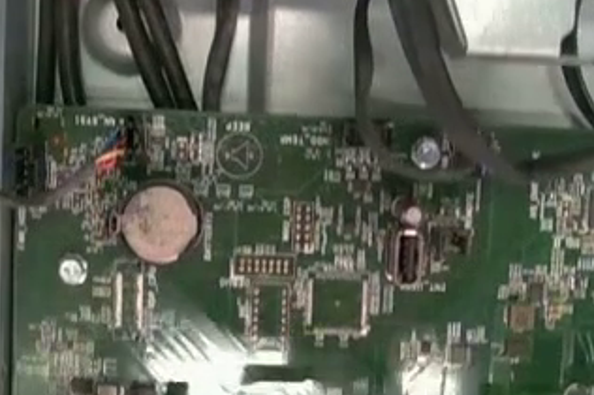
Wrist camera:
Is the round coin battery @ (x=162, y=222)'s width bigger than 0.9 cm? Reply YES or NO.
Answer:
YES.
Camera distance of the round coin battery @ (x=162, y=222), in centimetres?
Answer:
19.9 cm.
